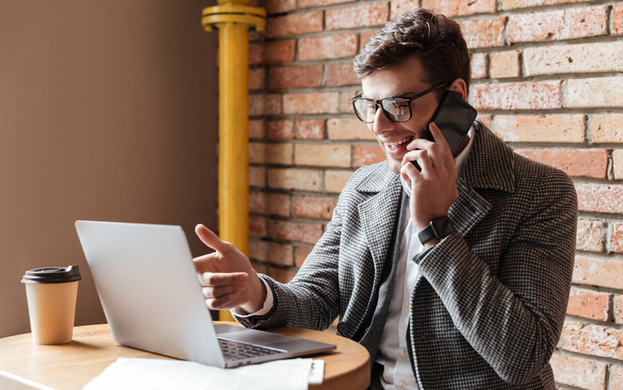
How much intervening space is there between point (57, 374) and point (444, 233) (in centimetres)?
74

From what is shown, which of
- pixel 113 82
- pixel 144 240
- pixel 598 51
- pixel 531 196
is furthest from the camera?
pixel 113 82

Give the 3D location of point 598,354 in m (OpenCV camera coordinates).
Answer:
(0.75, 0.42, 1.64)

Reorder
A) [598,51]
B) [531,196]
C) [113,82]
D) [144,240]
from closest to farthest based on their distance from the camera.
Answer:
[144,240], [531,196], [598,51], [113,82]

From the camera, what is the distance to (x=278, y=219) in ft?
7.64

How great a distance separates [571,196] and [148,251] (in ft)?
2.91

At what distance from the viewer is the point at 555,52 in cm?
168

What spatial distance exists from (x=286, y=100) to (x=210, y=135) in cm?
35

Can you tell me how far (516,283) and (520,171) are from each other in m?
0.28

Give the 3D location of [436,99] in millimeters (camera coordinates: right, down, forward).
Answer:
(288, -219, 1450)

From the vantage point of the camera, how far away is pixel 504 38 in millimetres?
1770

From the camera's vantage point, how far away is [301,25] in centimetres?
221

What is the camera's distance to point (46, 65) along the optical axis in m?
1.88

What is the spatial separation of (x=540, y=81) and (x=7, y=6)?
59.0 inches

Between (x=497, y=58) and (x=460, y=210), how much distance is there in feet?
2.08

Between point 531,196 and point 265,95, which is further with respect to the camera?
point 265,95

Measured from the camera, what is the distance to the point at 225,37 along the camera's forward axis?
7.20 feet

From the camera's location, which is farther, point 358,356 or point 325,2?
point 325,2

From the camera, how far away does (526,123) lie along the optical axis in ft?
5.73

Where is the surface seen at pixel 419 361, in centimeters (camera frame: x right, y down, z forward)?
(23, 35, 132)

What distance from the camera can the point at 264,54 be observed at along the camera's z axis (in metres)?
2.33

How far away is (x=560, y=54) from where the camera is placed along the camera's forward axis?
5.49 feet

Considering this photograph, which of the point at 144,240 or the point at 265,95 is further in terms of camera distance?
the point at 265,95
